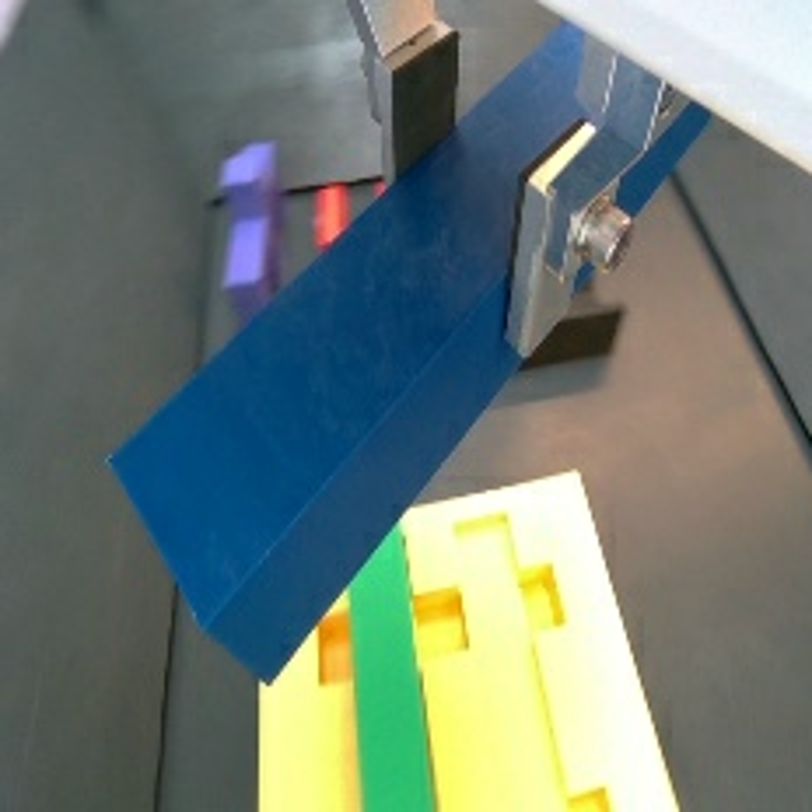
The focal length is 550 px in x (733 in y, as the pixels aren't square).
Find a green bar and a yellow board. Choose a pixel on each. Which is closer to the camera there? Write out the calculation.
Green bar: at (393, 740), depth ~ 29.4 cm
Yellow board: at (533, 691), depth ~ 33.8 cm
Compare the depths: 29.4 < 33.8
Closer: green bar
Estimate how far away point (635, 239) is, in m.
0.599
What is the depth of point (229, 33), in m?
0.595
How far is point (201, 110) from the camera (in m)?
0.606
